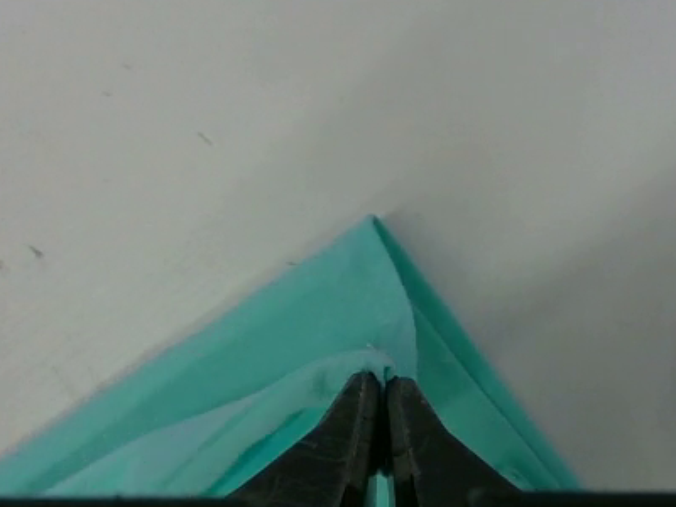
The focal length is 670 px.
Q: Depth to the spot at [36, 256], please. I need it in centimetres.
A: About 26.3 centimetres.
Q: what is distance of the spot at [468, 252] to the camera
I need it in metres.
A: Maybe 0.235 metres.
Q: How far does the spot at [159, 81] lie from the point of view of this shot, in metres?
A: Estimated at 0.267 metres.
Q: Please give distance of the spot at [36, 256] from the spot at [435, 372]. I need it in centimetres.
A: ~15.9 centimetres
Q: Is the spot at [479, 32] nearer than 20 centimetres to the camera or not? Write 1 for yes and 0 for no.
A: 0
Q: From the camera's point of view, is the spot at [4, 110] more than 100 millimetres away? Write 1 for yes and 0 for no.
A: 1
